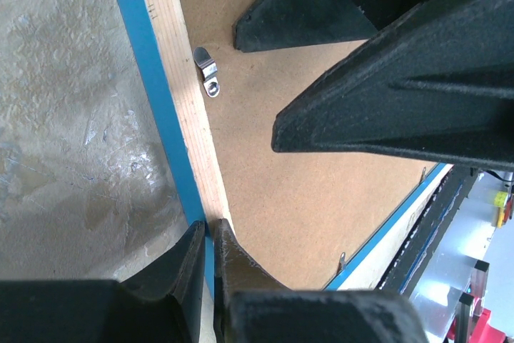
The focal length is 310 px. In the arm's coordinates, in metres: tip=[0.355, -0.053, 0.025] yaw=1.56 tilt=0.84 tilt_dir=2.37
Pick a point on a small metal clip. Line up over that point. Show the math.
Small metal clip: pixel (203, 58)
Spot straight below the gripper: (192, 215)
Error right in the picture ≈ 0.001 m
Error up in the picture ≈ 0.076 m
Picture right, in the arm's axes = (cos(yaw), sin(yaw)) = (cos(1.56), sin(1.56)) = (0.011, 1.000)
Picture up, in the arm's axes = (-sin(yaw), cos(yaw)) = (-1.000, 0.011)
Move = error right × picture right + error up × picture up = 0.001 × (0.011, 1.000) + 0.076 × (-1.000, 0.011) = (-0.076, 0.002) m
New position = tip + move = (0.355, -0.053) + (-0.076, 0.002) = (0.279, -0.051) m
Length of the move = √((-0.076)² + 0.002²) = 0.076 m
Lined up before the move (within 0.02 m)? 0.076 ≥ 0.02, so no
